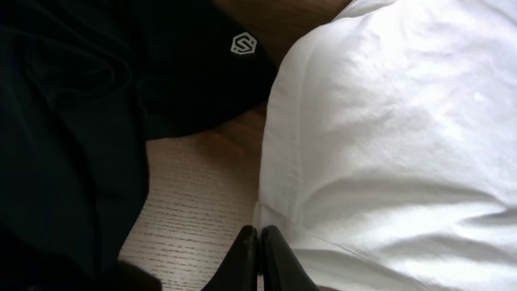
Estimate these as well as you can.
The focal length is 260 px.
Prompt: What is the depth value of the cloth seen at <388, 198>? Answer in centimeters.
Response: Looks like 19.9cm.

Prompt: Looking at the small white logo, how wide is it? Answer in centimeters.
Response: Around 1.6cm across.

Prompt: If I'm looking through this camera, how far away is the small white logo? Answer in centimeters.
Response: It's about 19.0cm away.

